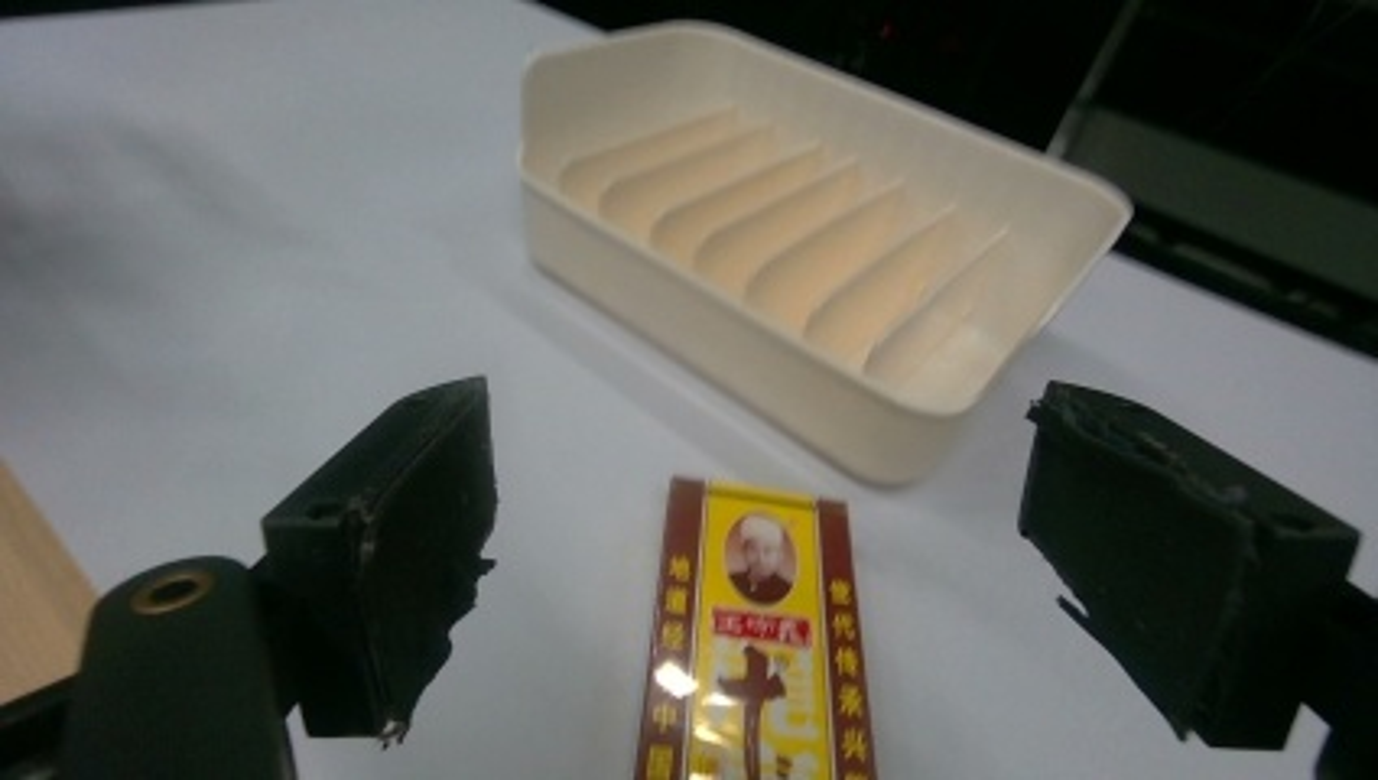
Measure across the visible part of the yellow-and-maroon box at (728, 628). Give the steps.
Actual size ≈ 5.8 cm
Opposite edges: (654, 628), (859, 628)
Size in pixels = 859 − 654 = 205 px
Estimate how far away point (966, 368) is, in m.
0.33
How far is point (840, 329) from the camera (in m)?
0.27
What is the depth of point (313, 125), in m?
0.42
